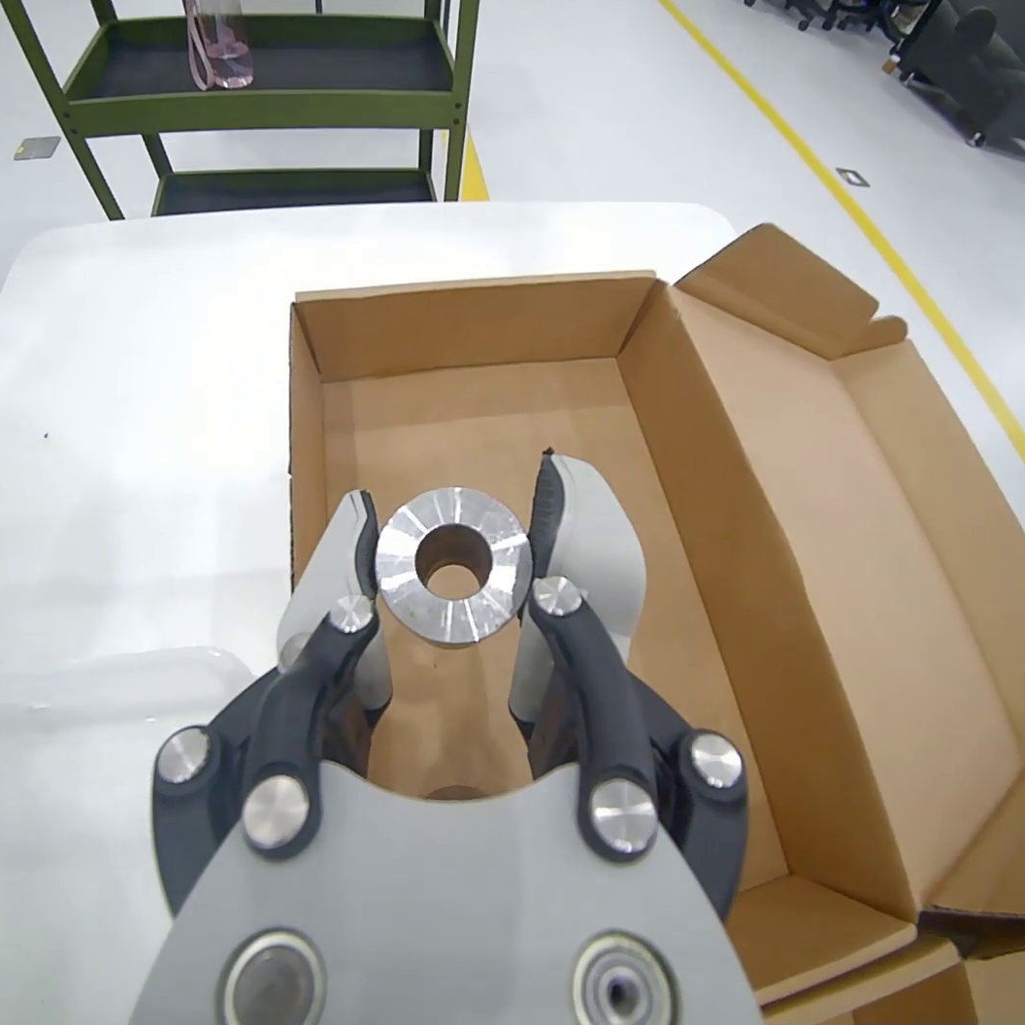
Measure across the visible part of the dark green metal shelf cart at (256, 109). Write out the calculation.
Real size ≈ 65.2 cm
Endpoints: (51, 109), (466, 109)
Size in the image = 466 - 51 = 415 px
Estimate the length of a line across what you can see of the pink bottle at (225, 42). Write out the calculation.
Real size ≈ 9.7 cm
Endpoints: (190, 46), (247, 41)
Size in the image = √((247 - 190)² + (46 - 41)²) = 57 px
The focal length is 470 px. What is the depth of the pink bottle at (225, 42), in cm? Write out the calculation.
Distance from the camera = focal length · real size / size in the image = 470 · 9.7 / 57 = 80.0 cm
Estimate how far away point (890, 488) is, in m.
0.301
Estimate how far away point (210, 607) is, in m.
0.239
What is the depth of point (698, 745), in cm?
6.9
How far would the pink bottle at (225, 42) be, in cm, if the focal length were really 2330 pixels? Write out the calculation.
Distance from the camera = focal length · real size / size in the image = 2330 · 9.7 / 57 = 396.5 cm
